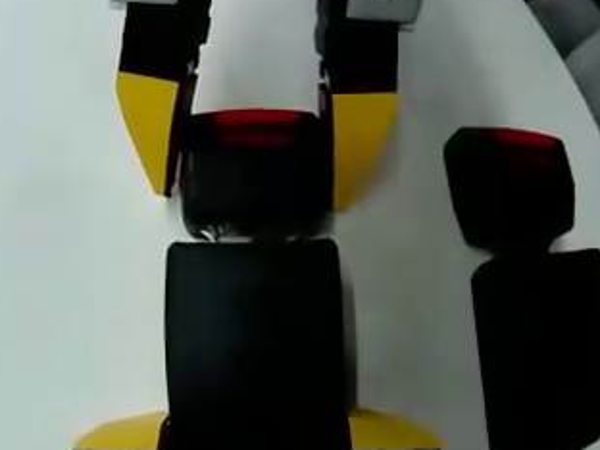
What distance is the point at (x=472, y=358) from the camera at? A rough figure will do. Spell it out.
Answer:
five inches
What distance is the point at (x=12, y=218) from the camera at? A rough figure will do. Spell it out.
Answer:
five inches
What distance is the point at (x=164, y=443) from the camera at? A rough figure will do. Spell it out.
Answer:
three inches
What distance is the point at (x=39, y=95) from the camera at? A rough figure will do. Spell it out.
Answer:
six inches
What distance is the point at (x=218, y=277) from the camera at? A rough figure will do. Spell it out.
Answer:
four inches
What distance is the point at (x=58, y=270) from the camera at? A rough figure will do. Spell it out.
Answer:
five inches
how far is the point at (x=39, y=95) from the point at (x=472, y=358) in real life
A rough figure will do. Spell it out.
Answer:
nine inches
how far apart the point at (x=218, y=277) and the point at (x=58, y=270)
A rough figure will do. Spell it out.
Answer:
three inches
